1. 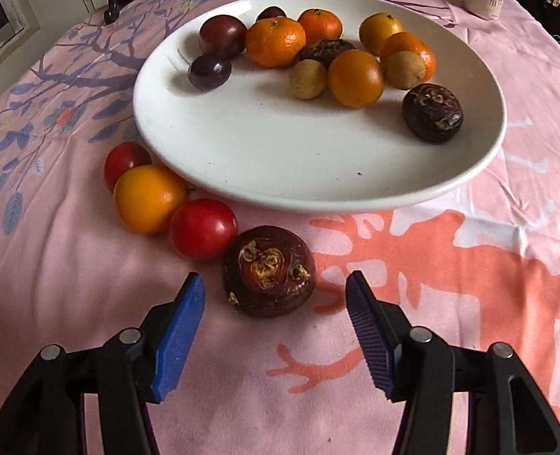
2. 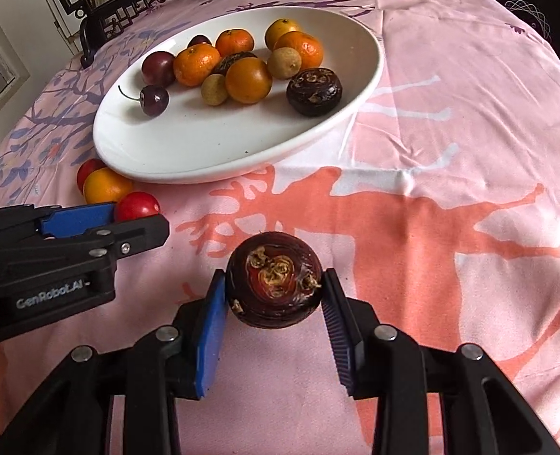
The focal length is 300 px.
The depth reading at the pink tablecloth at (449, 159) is 17 cm.
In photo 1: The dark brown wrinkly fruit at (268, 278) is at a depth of 12 cm.
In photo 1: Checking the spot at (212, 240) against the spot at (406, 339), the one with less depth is the spot at (406, 339).
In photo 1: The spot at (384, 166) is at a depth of 15 cm.
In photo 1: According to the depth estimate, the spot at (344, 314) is 13 cm from the camera.
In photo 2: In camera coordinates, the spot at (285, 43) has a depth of 20 cm.
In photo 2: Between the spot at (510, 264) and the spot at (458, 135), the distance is 10 cm.
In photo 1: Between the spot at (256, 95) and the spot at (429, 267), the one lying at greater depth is the spot at (256, 95).
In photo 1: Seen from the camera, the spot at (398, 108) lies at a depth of 17 cm.
